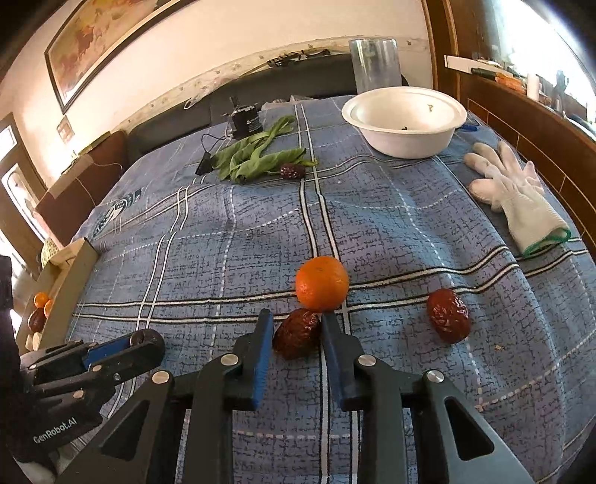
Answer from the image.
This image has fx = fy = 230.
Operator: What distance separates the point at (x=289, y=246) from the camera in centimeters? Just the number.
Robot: 17.2
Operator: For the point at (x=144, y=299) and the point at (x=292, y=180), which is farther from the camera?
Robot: point at (x=292, y=180)
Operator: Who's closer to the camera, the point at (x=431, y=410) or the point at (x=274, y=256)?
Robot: point at (x=431, y=410)
